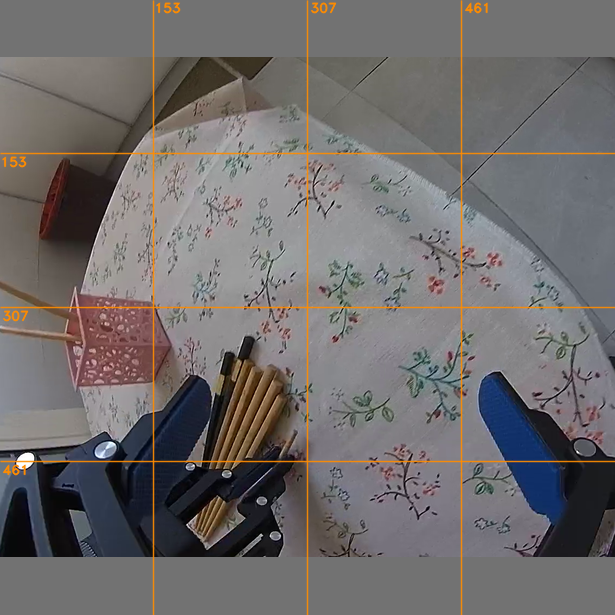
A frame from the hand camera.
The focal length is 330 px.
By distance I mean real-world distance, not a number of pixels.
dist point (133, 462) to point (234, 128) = 328 millimetres
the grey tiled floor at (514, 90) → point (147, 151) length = 559 millimetres
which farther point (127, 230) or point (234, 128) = point (127, 230)
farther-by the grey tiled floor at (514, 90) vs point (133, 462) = 293 millimetres
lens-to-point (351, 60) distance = 538 millimetres
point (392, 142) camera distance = 483 millimetres
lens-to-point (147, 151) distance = 394 millimetres
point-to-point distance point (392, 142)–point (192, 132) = 316 millimetres
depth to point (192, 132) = 349 millimetres
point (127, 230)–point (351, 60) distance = 530 millimetres
